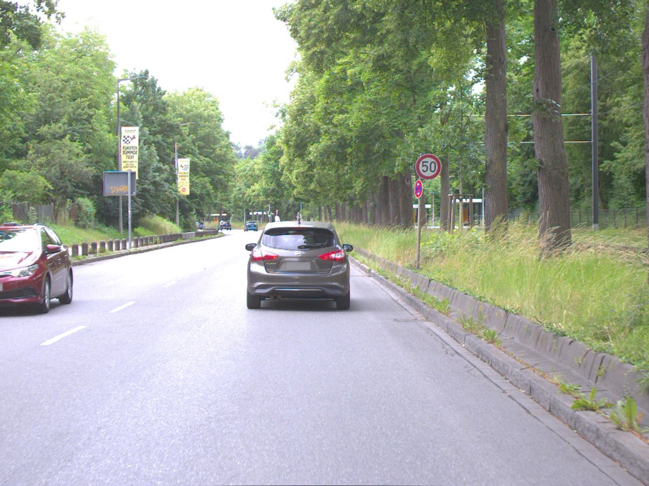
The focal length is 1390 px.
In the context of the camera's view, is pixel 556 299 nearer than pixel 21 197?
Yes

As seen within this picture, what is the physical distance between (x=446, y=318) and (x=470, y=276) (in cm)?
440

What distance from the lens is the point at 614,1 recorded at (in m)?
21.5

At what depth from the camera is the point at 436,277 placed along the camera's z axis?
2820 cm

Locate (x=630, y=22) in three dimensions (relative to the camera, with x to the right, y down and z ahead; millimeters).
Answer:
(4476, -3201, 20319)

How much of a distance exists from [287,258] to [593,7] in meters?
6.34

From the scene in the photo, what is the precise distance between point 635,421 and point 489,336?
7569mm

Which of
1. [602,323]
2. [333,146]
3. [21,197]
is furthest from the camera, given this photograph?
[21,197]

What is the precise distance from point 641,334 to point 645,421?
3723 millimetres

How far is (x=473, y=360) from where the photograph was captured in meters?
15.5

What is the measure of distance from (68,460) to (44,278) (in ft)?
45.7

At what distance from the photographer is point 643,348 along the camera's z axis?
1164cm

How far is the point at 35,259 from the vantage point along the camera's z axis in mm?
22794

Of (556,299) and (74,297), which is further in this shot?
(74,297)

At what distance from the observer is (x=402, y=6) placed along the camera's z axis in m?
28.5

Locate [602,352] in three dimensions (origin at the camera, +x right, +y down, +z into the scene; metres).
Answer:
(2.40, 0.94, 12.01)

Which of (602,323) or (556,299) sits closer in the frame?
(602,323)

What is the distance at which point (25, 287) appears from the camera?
22.3 meters

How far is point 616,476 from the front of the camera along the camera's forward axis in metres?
8.43

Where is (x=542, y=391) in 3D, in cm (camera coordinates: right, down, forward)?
(189, 128, 1206)

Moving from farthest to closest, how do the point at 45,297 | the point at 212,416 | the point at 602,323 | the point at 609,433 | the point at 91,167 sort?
the point at 91,167 > the point at 45,297 > the point at 602,323 > the point at 212,416 > the point at 609,433

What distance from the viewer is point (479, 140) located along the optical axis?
40.5 m

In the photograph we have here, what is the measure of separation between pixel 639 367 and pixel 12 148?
70.4m
